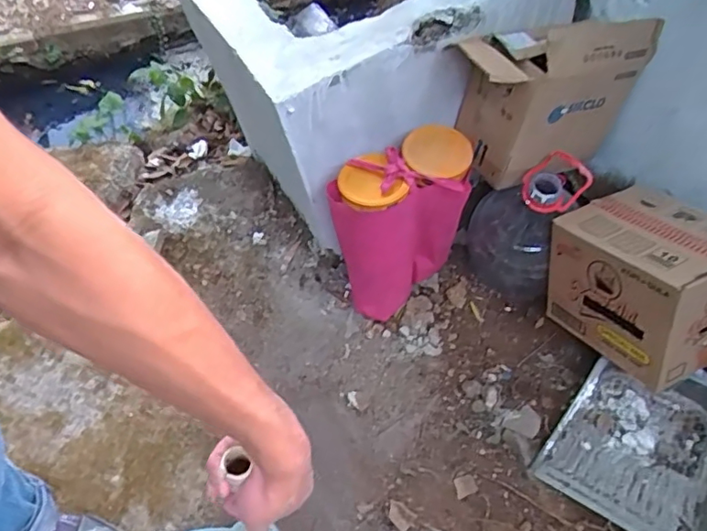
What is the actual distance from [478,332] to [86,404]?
81.4 centimetres

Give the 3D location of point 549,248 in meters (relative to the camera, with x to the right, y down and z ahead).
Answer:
(0.391, -0.034, 1.133)

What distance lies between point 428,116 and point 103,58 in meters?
1.569

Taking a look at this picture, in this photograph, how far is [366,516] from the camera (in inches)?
40.77

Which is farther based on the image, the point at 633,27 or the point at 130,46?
the point at 130,46

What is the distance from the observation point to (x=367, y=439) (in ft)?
3.646

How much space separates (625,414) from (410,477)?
1.466 feet

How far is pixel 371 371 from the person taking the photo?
119.4cm

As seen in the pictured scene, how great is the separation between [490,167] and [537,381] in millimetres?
459

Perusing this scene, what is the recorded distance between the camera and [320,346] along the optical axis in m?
1.212

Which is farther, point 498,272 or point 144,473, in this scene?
point 498,272

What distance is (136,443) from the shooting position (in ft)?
3.383

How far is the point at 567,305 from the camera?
114.1cm

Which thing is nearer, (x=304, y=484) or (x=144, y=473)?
(x=304, y=484)

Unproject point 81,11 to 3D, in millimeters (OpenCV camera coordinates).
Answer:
(-1014, -949, 2114)

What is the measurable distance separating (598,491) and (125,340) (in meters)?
1.044

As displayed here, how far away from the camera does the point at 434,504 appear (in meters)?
1.070

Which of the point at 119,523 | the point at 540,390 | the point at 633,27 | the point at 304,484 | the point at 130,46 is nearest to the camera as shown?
the point at 304,484

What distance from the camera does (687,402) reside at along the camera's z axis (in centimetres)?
113.6

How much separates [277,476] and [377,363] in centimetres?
84.7

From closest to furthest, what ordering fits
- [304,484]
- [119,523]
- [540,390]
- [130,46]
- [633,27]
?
1. [304,484]
2. [119,523]
3. [633,27]
4. [540,390]
5. [130,46]

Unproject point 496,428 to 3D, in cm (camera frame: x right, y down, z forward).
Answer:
(29.1, 33.2, 115.0)

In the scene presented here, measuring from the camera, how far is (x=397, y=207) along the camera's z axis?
1014mm
